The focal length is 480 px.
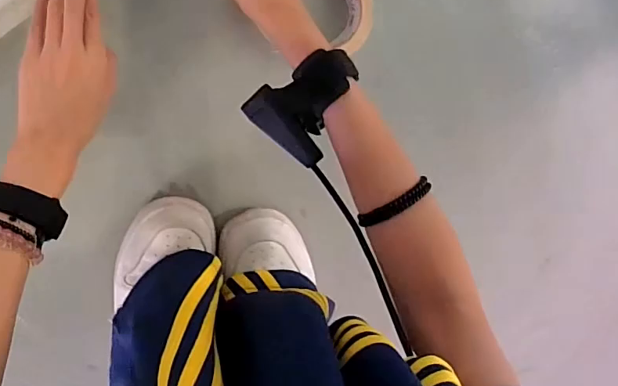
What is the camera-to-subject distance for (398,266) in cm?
32.9

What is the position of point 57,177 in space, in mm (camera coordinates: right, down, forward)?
(-180, -12, 312)

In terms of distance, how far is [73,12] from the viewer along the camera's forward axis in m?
0.30

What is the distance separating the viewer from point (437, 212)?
12.36 inches

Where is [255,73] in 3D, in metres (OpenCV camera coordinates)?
(-0.046, -0.110, 0.436)

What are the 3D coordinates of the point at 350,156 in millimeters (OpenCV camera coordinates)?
(30, -25, 341)

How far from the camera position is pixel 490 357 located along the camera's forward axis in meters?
0.27

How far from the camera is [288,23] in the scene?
326 millimetres

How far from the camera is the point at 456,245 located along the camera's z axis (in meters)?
0.31

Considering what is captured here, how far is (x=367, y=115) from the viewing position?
33.2cm

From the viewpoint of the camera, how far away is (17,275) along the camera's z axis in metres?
0.26

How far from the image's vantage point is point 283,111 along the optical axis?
353 millimetres
